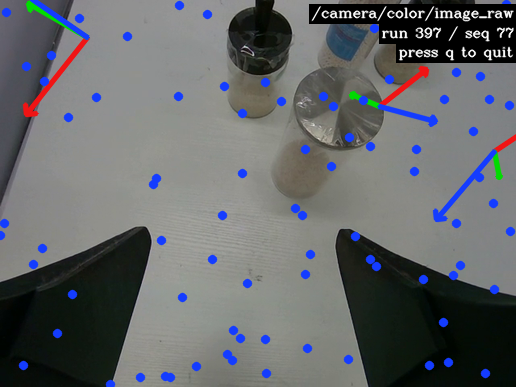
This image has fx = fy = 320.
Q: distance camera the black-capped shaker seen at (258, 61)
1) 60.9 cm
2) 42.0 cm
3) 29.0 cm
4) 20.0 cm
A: 3
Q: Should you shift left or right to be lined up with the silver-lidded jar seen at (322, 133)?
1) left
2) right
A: 2
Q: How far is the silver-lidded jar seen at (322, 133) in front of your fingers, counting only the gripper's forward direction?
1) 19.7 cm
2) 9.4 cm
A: 2
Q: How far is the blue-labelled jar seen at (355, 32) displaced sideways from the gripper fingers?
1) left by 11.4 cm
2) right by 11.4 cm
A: 2
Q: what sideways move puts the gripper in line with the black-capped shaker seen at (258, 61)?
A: Right by 0.9 cm
